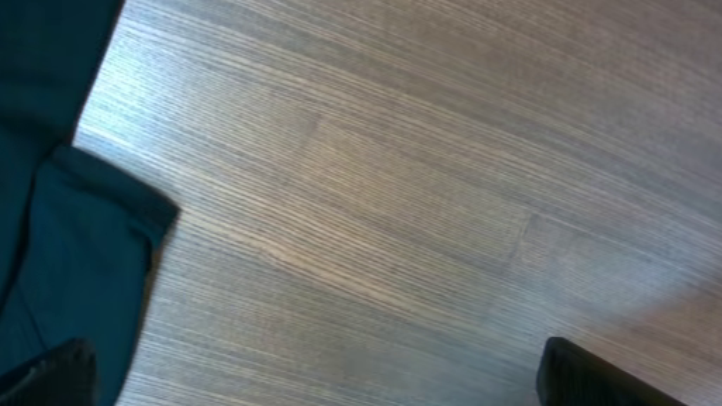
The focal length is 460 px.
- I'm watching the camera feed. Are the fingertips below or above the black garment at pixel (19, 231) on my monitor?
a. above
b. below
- b
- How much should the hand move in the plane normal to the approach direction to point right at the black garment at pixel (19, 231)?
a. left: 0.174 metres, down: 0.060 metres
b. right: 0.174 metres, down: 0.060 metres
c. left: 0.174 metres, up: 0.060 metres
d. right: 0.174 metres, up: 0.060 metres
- a
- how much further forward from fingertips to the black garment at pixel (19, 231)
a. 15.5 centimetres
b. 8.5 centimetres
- a
